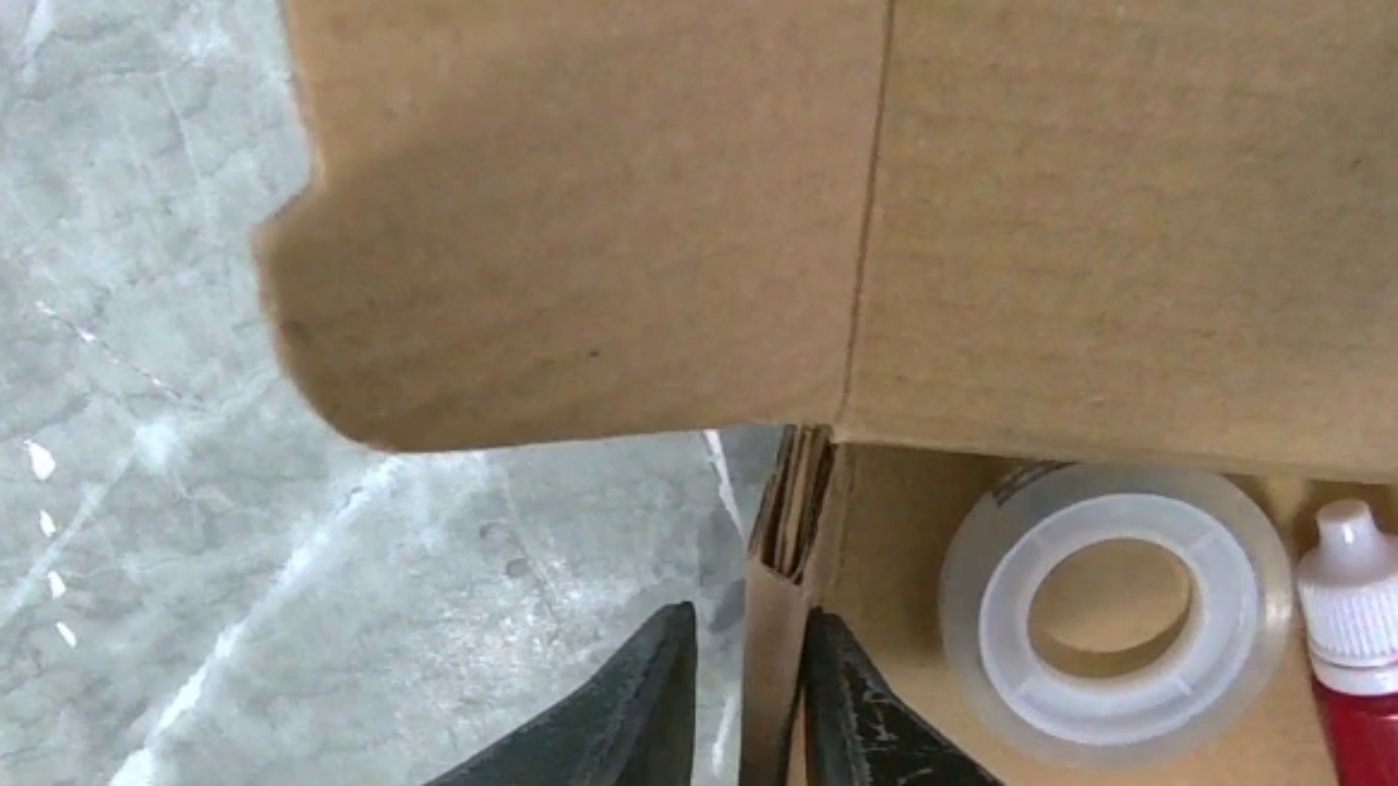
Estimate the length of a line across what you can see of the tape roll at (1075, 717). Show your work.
Actual span ~ 4.9 cm
Edge pixels: (941, 614), (1291, 614)
Span in the image = 1291 - 941 = 350 px
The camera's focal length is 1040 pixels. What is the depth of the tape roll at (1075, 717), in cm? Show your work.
Distance from the camera = focal length * actual span / span in the image = 1040 * 4.9 / 350 = 14.6 cm
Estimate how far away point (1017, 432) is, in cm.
9.5
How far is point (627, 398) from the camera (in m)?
0.08
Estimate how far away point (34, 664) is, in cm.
16.8
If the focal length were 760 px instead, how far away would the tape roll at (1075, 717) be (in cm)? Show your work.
Distance from the camera = focal length * actual span / span in the image = 760 * 4.9 / 350 = 10.6 cm
